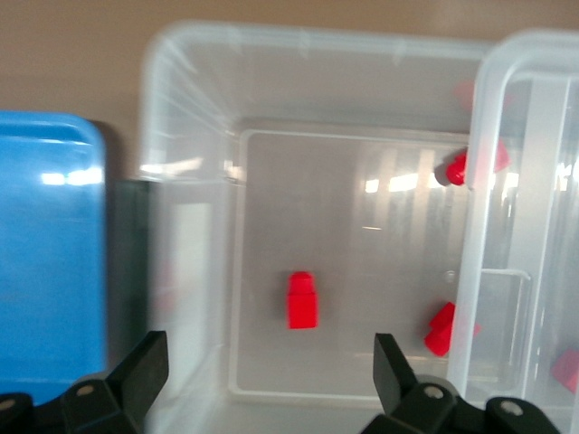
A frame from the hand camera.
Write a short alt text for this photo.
Gripper above a clear bin with small red pieces
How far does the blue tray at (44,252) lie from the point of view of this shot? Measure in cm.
40 cm.
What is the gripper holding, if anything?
Nothing
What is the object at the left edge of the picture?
A shiny blue tray or lid
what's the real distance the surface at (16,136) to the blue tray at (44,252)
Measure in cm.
13 cm.
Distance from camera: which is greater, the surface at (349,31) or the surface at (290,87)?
The surface at (349,31).
